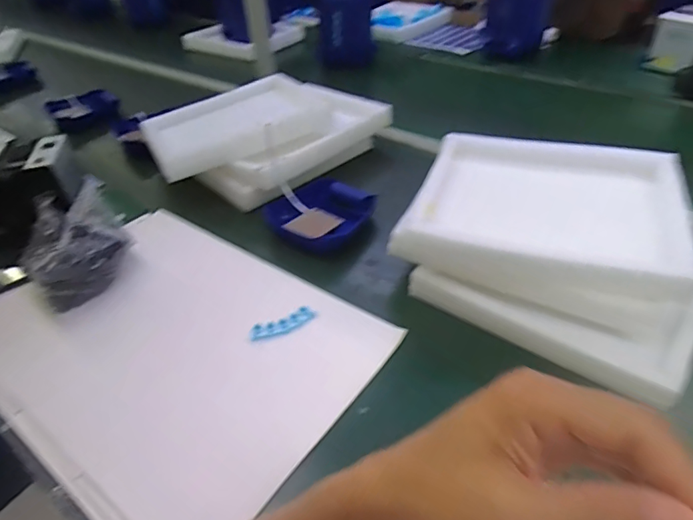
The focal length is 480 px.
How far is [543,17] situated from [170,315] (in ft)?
4.318

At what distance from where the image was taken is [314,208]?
891 mm

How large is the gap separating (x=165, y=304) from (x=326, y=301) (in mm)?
288

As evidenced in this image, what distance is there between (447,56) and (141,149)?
3.309ft

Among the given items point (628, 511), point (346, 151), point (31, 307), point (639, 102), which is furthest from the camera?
point (639, 102)

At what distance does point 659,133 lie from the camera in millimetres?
1291

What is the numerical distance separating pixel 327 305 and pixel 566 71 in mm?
1061

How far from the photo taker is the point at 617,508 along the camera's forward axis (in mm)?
187

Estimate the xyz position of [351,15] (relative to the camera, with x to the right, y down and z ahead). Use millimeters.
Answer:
(16, -772, 1519)

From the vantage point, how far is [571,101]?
134.2 cm

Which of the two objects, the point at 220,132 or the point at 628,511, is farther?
the point at 220,132

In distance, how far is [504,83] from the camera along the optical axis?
1.345 metres

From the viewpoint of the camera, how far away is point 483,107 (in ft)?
4.594

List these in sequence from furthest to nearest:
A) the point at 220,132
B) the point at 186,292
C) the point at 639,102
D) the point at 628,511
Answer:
the point at 639,102 > the point at 220,132 > the point at 186,292 > the point at 628,511

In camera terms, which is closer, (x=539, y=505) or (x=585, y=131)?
(x=539, y=505)

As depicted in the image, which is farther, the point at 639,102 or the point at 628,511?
the point at 639,102

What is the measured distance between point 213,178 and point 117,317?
297mm

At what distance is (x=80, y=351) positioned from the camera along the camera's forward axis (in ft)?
2.638

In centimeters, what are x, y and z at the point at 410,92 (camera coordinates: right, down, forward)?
(19.9, -51.7, 148.9)

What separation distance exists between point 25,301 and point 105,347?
13.9 centimetres

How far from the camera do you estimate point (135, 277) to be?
81.7 centimetres

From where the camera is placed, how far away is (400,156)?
107.3 cm

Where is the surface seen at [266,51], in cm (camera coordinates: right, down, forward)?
(-21.6, -56.1, 129.5)
